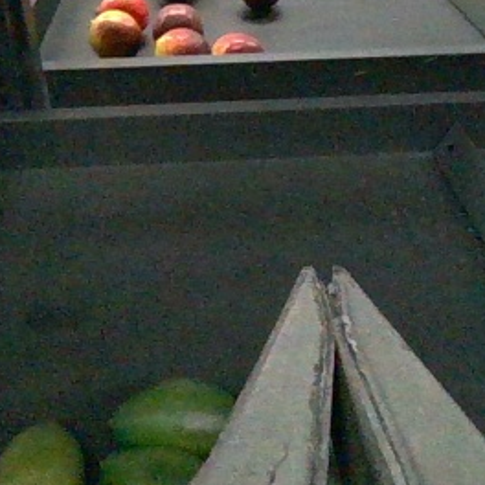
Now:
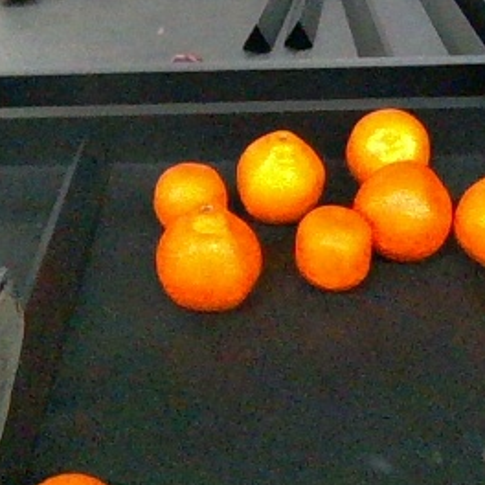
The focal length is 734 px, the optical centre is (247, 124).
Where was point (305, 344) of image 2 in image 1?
hidden
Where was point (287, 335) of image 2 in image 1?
hidden
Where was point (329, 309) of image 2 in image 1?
hidden
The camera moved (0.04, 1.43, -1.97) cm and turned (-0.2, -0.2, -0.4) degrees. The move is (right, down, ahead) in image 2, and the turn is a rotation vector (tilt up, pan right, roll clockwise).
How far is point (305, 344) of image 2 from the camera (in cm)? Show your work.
Match in image 1: hidden, so can't triangulate
Depth ≈ 64.8 cm
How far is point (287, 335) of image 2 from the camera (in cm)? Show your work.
Match in image 1: hidden, so can't triangulate
Depth ≈ 65.6 cm
